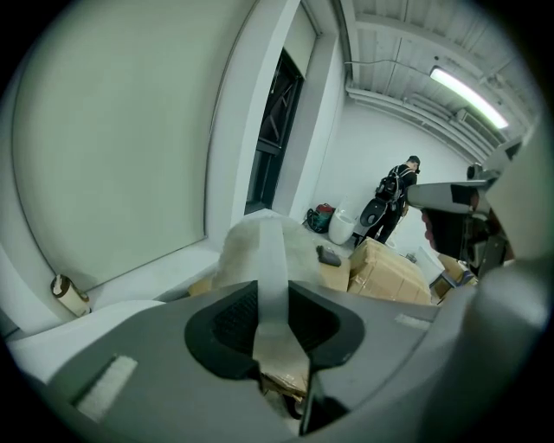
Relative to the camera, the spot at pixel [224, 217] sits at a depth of 62 cm.
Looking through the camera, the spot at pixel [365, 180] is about 207 cm away.
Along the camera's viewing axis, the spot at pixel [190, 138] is 44 cm out.
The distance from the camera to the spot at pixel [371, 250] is 68 cm.
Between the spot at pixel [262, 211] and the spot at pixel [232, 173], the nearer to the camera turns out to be the spot at pixel [232, 173].
